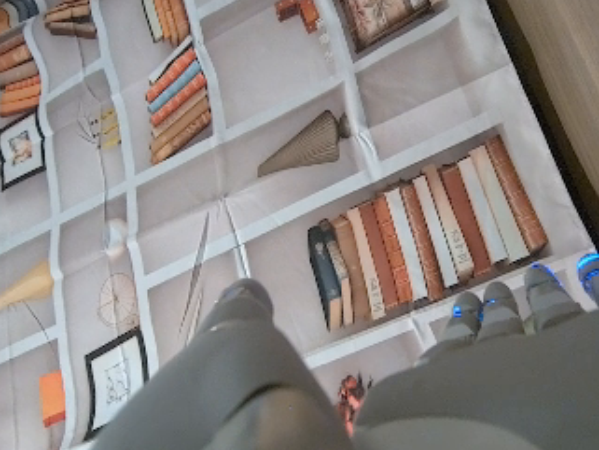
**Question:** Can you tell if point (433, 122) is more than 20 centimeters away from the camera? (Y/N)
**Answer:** Y

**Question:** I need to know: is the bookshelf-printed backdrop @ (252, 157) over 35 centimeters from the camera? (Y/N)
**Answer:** Y

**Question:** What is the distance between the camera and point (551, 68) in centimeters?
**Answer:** 38.4 centimeters

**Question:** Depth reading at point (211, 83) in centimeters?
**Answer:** 65.6 centimeters

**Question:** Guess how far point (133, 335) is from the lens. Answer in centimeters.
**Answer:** 60.7 centimeters

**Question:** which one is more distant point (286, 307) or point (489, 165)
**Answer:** Point (286, 307)

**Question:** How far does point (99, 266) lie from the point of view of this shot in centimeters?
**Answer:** 66.0 centimeters

